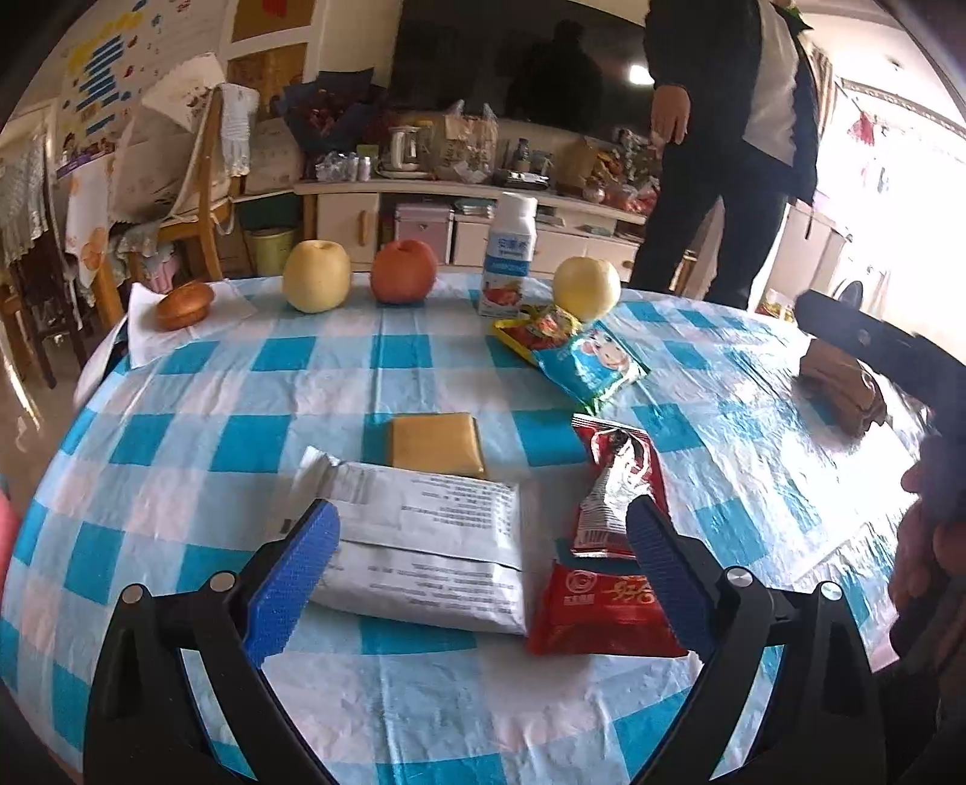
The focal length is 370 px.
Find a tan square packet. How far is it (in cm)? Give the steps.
Pixel: (436, 444)
Endpoints: (388, 445), (480, 445)
Size in pixels = 480 - 388 = 92 px
Physical size ≈ 6.0 cm
Depth = focal length × physical size / size in pixels = 370 × 6.0 / 92 = 24.1 cm
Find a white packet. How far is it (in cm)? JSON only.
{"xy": [423, 543], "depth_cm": 17.0}
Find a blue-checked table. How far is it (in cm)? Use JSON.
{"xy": [181, 422], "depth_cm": 21.9}
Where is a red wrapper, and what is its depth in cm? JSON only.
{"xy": [607, 610], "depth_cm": 15.3}
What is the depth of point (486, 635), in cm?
15.4
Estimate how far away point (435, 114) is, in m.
1.20
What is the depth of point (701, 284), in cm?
151.8
